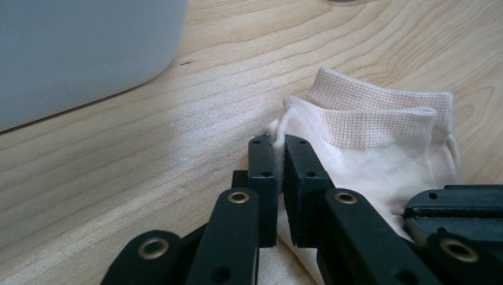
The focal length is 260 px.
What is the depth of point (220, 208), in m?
0.065
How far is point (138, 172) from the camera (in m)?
0.101
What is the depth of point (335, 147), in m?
0.109
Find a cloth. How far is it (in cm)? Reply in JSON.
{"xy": [376, 130], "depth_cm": 10.3}
